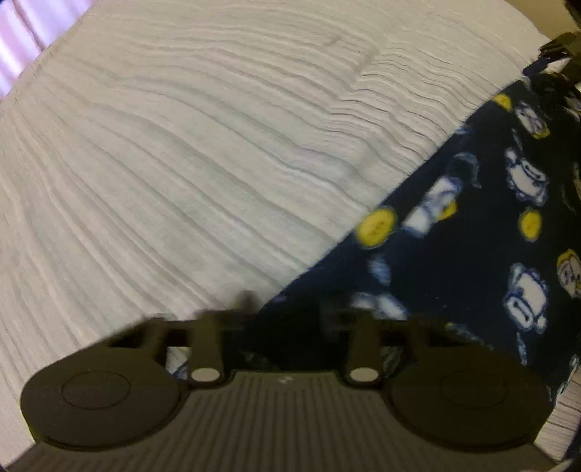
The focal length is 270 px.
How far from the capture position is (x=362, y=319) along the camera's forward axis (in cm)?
9.3

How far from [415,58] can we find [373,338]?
0.290 meters

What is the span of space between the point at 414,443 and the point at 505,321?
15.5 cm

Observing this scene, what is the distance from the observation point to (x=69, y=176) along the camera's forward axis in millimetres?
198

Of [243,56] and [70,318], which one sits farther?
[243,56]

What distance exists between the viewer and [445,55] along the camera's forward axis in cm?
23.0

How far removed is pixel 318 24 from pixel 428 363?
1.122 ft

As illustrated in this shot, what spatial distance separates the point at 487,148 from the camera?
0.168 metres

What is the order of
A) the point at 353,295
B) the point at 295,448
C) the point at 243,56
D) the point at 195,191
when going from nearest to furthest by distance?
1. the point at 295,448
2. the point at 353,295
3. the point at 195,191
4. the point at 243,56

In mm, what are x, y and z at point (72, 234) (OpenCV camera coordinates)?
(-178, -1, 176)

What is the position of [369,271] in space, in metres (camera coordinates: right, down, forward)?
(0.047, 0.020, 0.149)

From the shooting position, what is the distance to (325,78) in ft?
0.698

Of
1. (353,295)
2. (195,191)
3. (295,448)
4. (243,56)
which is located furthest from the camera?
(243,56)

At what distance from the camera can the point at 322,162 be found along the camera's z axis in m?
0.183

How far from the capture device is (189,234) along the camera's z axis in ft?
0.558

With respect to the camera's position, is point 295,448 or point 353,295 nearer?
point 295,448

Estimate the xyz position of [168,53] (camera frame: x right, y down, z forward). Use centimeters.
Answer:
(-13.9, -21.7, 24.9)

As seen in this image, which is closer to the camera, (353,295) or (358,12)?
(353,295)

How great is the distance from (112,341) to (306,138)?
175 mm

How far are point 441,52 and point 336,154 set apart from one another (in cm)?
22.7

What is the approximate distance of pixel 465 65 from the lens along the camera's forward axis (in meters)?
0.225

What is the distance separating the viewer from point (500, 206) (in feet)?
0.514

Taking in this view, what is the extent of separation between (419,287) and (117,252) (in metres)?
0.201
